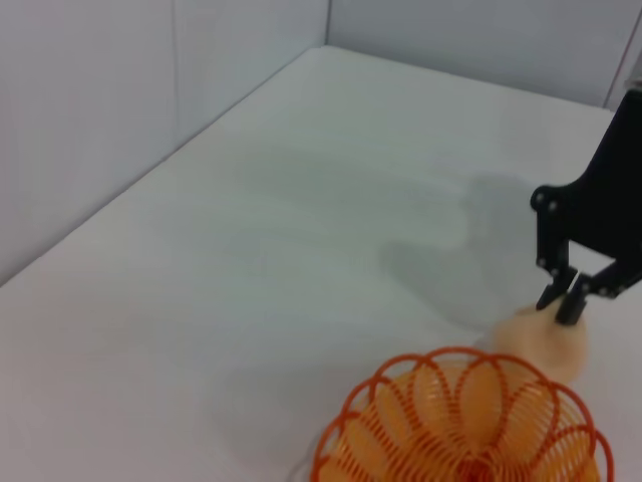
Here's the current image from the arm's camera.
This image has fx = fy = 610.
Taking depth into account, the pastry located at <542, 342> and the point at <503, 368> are 4.7 cm apart.
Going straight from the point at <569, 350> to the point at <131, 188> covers 36.0 cm.
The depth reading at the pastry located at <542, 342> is 37.9 cm.
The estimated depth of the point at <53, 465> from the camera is 31.8 cm.
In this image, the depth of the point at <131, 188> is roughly 52.1 cm.
